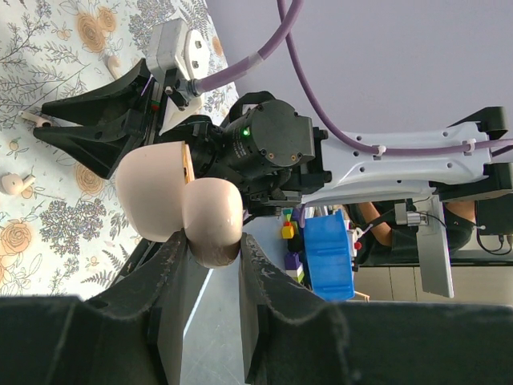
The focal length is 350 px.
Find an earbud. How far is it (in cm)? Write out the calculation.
Pixel: (14, 184)
Edge pixels: (1, 184), (31, 184)
Apparent span = 31 - 1 = 30 px
Physical span: about 2.5 cm
Distance = focal length * physical span / apparent span = 350 * 2.5 / 30 = 29.2 cm
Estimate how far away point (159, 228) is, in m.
0.141
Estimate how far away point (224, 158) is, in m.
0.310
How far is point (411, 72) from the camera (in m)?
0.694
